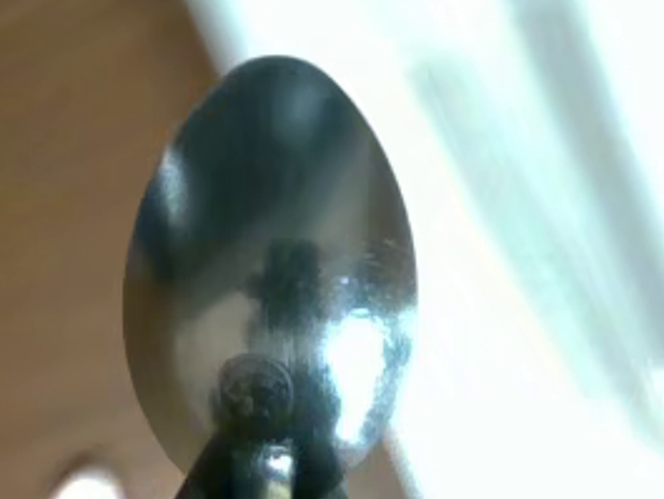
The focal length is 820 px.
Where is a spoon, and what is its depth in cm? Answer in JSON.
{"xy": [271, 284], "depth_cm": 7.8}
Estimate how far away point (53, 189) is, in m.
0.30
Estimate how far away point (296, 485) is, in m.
0.08
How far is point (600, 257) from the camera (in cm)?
25.3
